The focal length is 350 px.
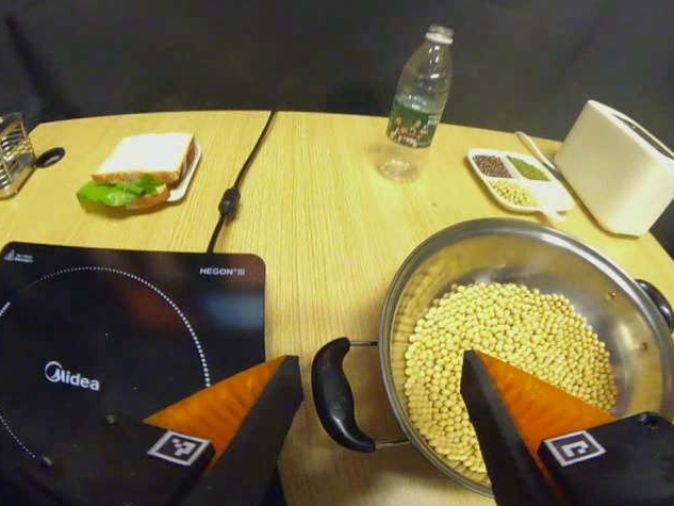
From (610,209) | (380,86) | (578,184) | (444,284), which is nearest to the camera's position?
(444,284)

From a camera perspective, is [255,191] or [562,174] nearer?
[255,191]

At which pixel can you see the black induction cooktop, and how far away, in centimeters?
(112, 341), 19.1 centimeters

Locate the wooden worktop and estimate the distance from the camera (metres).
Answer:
[325,213], 0.381 metres

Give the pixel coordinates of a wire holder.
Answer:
(0,154)

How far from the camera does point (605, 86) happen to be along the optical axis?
520mm

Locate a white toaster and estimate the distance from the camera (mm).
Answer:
[621, 168], 352 mm

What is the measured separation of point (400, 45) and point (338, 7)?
13.5cm

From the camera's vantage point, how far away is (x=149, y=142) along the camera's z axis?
1.248 ft

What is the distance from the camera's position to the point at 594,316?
0.26m

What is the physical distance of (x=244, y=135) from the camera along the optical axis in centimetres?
49.2

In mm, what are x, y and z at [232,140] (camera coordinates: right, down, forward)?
(-164, -190, 479)

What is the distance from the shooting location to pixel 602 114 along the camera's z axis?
0.38 meters

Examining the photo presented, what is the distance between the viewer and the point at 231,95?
0.54 m

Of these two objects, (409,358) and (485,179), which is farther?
(485,179)

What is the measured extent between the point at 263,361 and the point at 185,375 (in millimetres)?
52

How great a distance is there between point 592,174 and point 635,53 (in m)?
0.45

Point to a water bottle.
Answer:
(421, 101)

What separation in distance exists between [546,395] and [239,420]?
108 mm

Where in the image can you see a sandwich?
(138,170)

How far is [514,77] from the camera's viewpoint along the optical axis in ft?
1.71

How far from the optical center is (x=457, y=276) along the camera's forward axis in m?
0.28

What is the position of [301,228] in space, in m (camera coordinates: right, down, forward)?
(-0.037, -0.029, 0.358)
